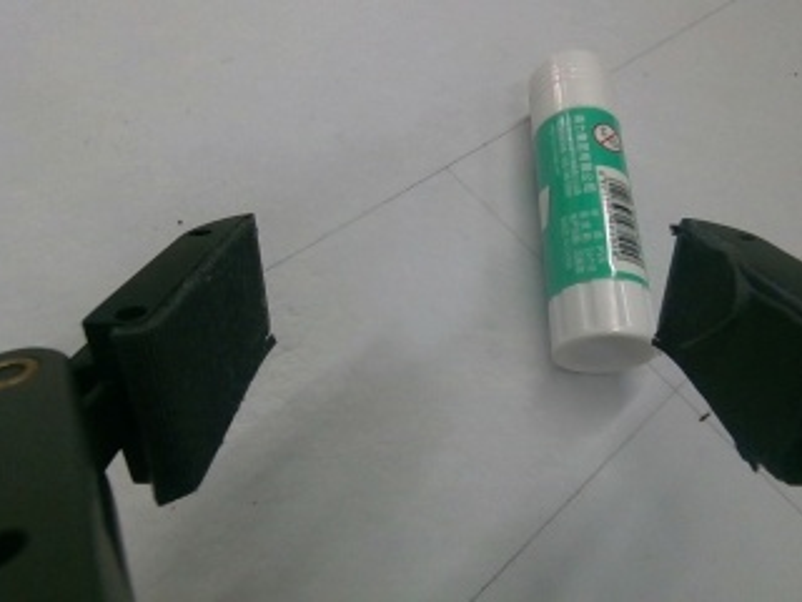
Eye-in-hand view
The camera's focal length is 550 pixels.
- How wide does the green label measure?
- 0.022 meters
- the glue stick, width
- 0.024 meters
- I need the actual distance from the green label near (592, 249) to the glue stick near (600, 309), not the on-screen one.
- 0.016 meters
